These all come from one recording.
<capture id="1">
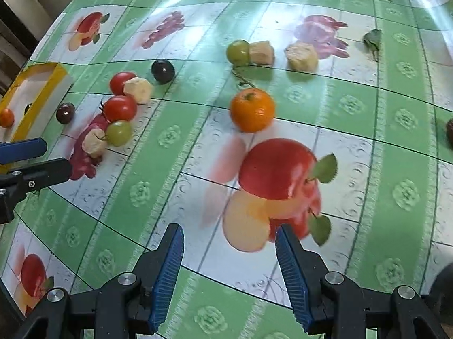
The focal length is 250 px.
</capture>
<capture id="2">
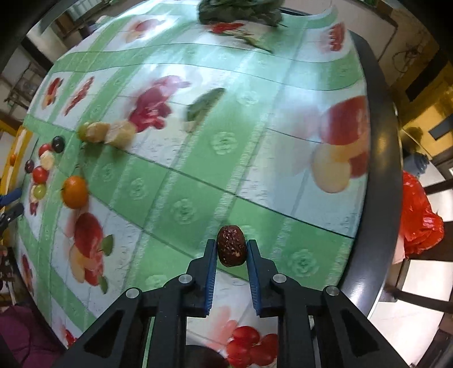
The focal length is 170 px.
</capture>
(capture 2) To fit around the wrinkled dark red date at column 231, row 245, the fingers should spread 19 mm.
